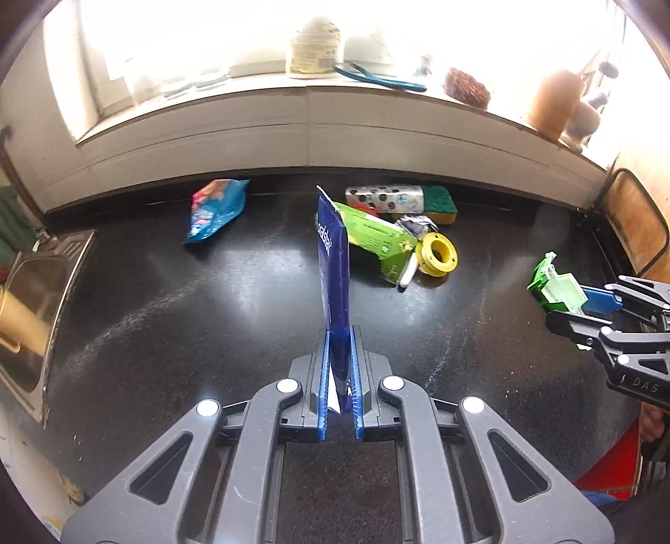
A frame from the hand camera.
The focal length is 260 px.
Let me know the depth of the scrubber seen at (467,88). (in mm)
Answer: That's 249 mm.
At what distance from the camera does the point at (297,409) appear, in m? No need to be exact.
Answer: It's about 0.07 m away.
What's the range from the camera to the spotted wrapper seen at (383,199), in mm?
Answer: 338 mm from the camera.
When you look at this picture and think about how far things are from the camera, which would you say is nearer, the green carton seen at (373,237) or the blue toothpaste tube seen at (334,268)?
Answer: the blue toothpaste tube
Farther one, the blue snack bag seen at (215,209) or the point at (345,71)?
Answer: The blue snack bag seen at (215,209) sits farther back.
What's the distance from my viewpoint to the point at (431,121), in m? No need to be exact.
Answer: 0.28 m.
